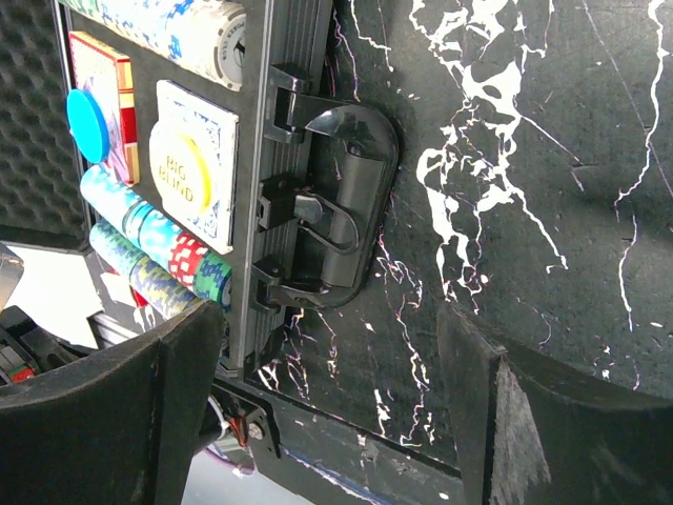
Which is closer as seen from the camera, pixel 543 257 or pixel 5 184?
pixel 543 257

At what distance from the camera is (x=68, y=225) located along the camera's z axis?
1.496 ft

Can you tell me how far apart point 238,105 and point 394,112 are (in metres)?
0.083

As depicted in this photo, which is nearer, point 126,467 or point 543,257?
point 126,467

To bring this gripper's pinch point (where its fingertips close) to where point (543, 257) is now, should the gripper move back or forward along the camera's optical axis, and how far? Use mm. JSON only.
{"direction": "forward", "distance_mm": 66}

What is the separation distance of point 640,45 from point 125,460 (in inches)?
8.13

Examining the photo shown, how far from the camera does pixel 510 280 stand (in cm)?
23.1

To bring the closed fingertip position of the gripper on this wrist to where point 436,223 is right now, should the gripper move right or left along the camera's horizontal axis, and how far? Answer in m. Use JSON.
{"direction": "right", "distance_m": 0.058}

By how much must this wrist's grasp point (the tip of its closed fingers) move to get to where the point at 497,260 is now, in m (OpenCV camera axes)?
(0.086, -0.015, 0.083)

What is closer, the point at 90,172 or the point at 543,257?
the point at 543,257

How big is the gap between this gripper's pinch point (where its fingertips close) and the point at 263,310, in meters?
0.162

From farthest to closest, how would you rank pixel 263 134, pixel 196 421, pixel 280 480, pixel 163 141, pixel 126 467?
pixel 280 480, pixel 163 141, pixel 263 134, pixel 196 421, pixel 126 467

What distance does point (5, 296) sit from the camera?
201mm

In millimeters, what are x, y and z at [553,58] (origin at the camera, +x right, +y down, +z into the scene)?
(90, -80, 184)

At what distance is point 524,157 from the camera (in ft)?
0.675

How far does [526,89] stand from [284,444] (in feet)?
1.308

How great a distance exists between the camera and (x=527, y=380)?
79 millimetres

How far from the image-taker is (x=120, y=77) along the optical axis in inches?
11.72

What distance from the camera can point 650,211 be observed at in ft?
0.590

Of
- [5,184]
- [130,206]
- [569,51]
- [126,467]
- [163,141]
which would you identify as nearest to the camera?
[126,467]

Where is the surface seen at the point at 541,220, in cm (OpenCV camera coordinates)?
(9.6, -1.5, 21.1)

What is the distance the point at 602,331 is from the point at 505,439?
15.8cm

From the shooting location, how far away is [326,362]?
14.18 inches

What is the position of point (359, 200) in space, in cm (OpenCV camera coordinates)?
(1.3, -2.9, 25.2)

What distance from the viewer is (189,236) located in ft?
1.062

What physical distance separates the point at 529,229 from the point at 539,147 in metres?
0.039

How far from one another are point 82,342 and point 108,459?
740 millimetres
